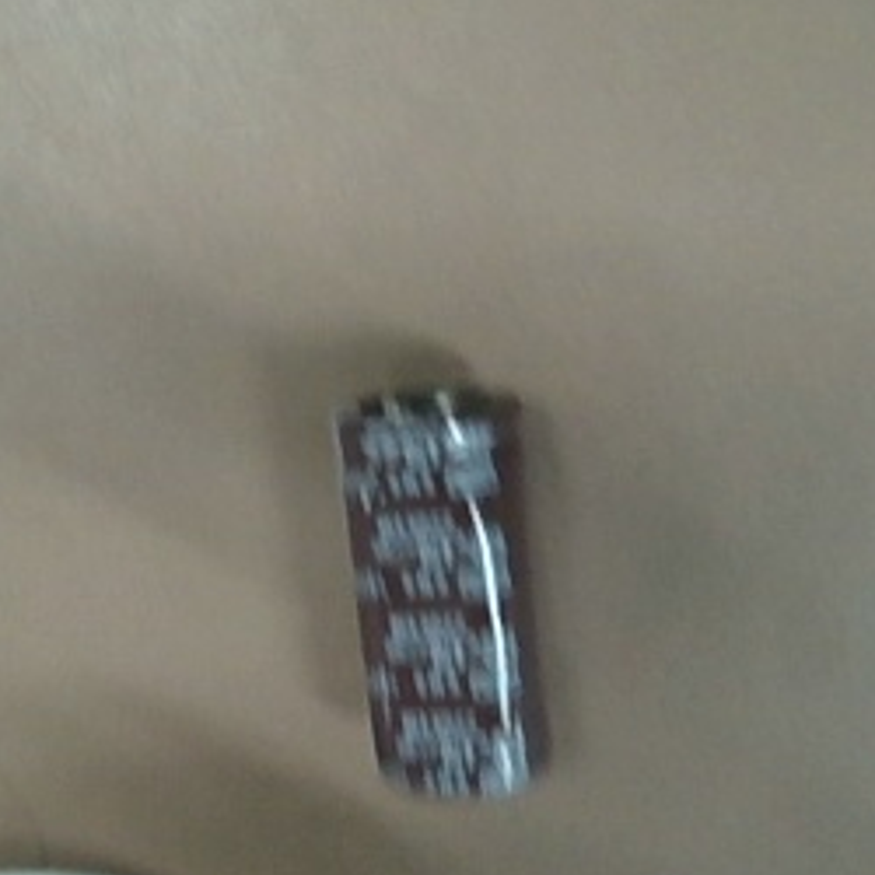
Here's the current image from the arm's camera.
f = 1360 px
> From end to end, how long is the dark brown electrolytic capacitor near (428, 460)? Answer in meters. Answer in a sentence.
The actual length of the dark brown electrolytic capacitor near (428, 460) is close to 0.063 m.
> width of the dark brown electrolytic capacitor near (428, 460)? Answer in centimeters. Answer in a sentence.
In reality, the dark brown electrolytic capacitor near (428, 460) is 2.6 cm wide.
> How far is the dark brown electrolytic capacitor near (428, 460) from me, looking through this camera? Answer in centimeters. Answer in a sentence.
The camera sees the dark brown electrolytic capacitor near (428, 460) at a depth of 20.6 cm.
